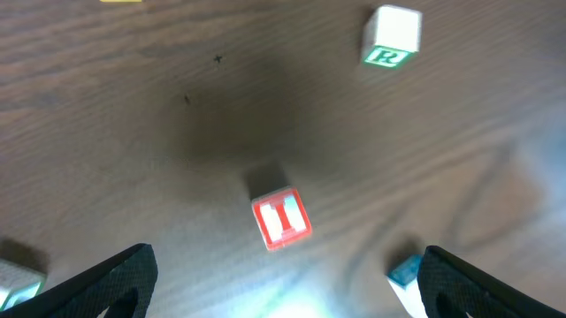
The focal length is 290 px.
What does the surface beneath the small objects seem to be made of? It seems to be made of dark brown wood, or something with a wood-like finish.
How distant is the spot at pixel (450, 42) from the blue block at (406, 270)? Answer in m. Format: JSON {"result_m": 0.183}
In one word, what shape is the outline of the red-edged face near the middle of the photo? Rectangle
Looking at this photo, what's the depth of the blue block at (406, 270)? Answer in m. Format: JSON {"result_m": 0.200}
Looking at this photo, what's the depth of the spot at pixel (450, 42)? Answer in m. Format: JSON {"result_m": 0.232}
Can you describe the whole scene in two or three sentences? Several small block-like objects are spread out on a dark brown, shiny surface with a wood-like grain. A red and white one is near the middle, with others in white, green and blue around it and a bit of yellow at the top edge. Two black gripper fingers reach in from the lower corners.
